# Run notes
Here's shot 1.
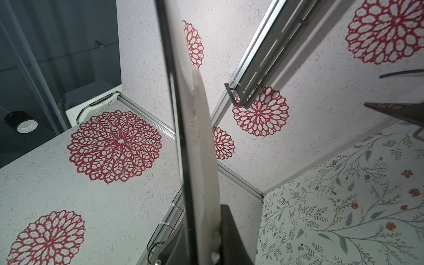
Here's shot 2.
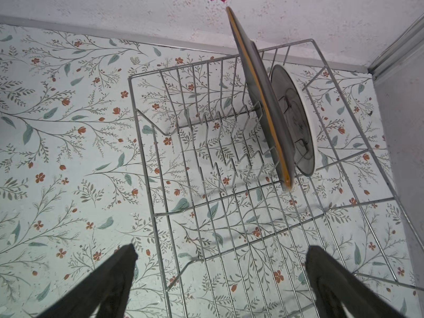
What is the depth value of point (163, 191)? approx. 34.5 centimetres
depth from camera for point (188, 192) approx. 34.8 centimetres
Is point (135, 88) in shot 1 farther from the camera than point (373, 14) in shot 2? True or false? true
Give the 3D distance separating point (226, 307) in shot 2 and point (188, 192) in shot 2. approx. 19.0 centimetres
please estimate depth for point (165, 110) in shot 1 approx. 77.6 centimetres
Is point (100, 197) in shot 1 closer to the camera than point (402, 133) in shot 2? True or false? false
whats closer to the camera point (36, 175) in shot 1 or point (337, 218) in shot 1 point (337, 218) in shot 1
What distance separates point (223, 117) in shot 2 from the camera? approx. 39.1 centimetres
